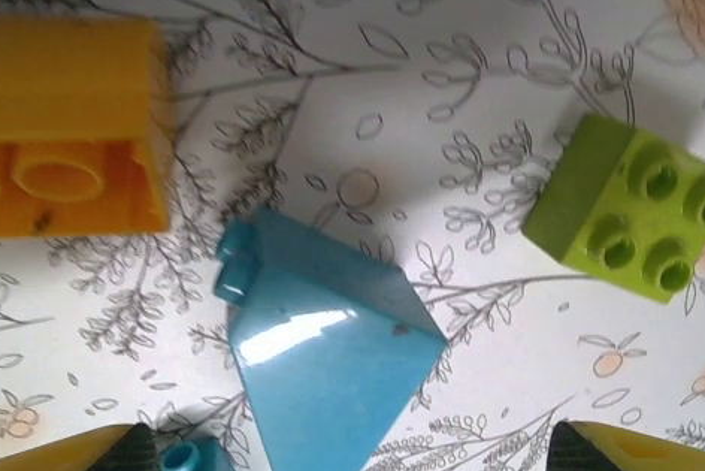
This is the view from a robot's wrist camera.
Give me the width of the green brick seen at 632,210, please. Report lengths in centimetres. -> 4
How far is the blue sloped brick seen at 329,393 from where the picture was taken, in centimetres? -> 11
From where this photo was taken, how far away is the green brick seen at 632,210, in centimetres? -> 12
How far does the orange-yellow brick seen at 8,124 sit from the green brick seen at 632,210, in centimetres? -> 11
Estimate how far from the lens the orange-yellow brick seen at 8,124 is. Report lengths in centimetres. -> 8
